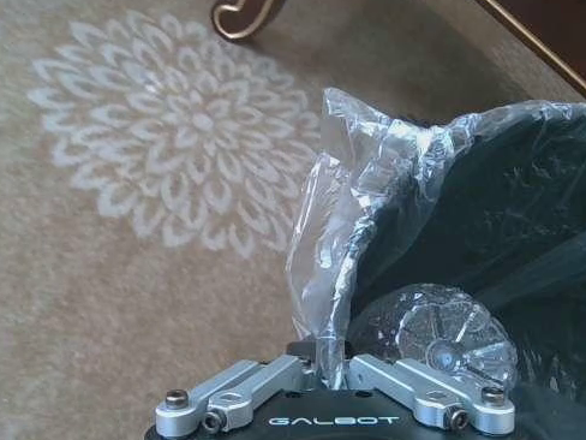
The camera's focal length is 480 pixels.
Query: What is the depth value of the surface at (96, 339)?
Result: Around 50.4 cm.
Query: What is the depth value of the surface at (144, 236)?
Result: Around 58.8 cm.
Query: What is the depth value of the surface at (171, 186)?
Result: Around 63.9 cm.
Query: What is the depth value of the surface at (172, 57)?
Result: Around 75.7 cm.
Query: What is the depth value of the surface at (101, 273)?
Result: Around 54.1 cm.
